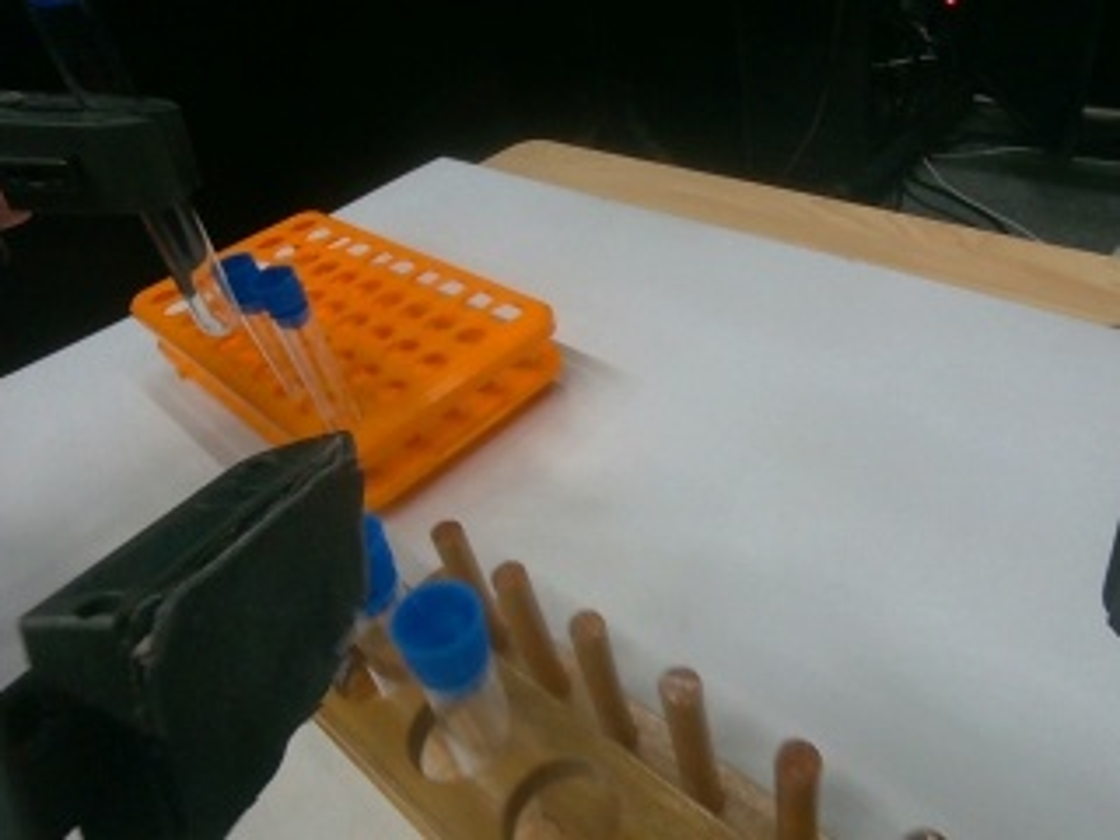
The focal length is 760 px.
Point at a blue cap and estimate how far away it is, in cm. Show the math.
Pixel: (439, 631)
Edges: (441, 582), (441, 691)
Size in the image = 691 − 582 = 109 px
True size ≈ 1.9 cm
Depth = focal length × true size ÷ size in the image = 760 × 1.9 ÷ 109 = 13.2 cm
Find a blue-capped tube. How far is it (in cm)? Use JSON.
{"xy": [278, 288], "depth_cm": 26.5}
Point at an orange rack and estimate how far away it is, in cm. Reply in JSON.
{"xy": [439, 337], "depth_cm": 35.3}
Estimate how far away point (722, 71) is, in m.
1.58
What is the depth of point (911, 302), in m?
0.40
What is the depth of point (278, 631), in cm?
7.0
